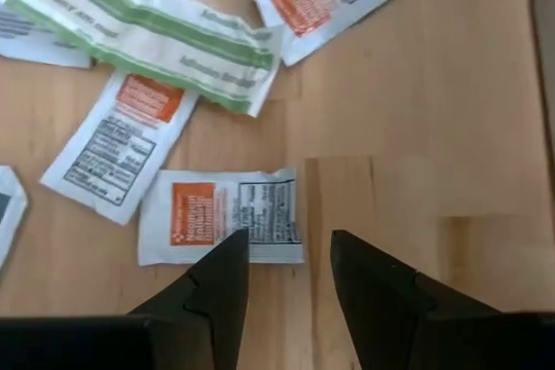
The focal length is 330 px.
Operator: Of the right or left border of the picture, which does the green-and-white strip sachet located at 182,44 sit nearer to?
Robot: left
Operator: After mirroring the image top-to-bottom, which would appear higher, the green-and-white strip sachet located at 182,44 or the white antiseptic towelette packet located at 109,160?
Robot: the white antiseptic towelette packet
